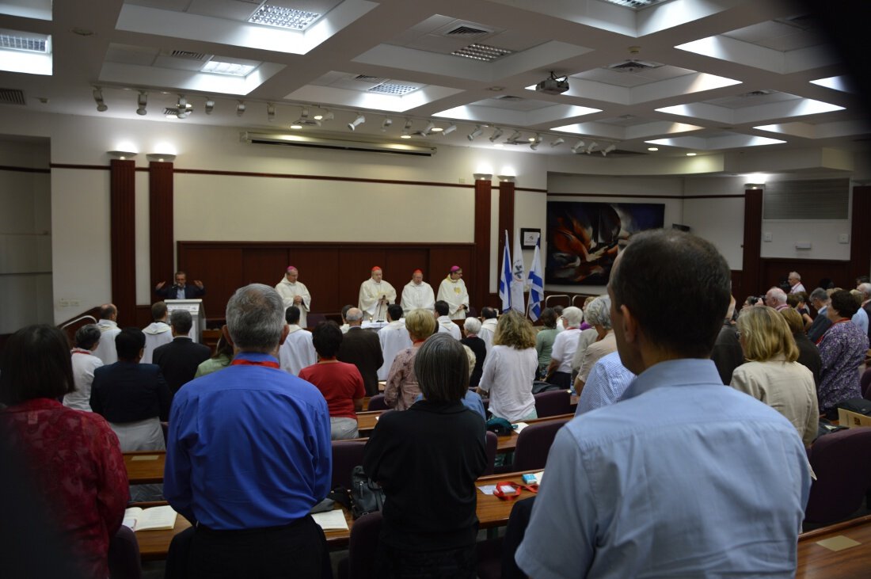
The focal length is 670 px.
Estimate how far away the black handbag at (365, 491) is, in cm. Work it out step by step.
Opposite edges: (358, 465), (358, 517)
Actual size ~ 22.5 cm
Size in pixels = 517 - 465 = 52 px
Distance = focal length * actual size / size in pixels = 670 * 22.5 / 52 = 289.9 cm
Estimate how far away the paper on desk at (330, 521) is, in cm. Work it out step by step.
Opposite edges: (314, 519), (346, 519)
Actual size ~ 14.1 cm
Size in pixels = 346 - 314 = 32 px
Distance = focal length * actual size / size in pixels = 670 * 14.1 / 32 = 295.2 cm
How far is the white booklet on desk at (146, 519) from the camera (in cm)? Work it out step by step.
Opposite edges: (123, 519), (176, 516)
Actual size ~ 23.4 cm
Size in pixels = sqrt((176 - 123)**2 + (519 - 516)**2) = 53 px
Distance = focal length * actual size / size in pixels = 670 * 23.4 / 53 = 295.8 cm
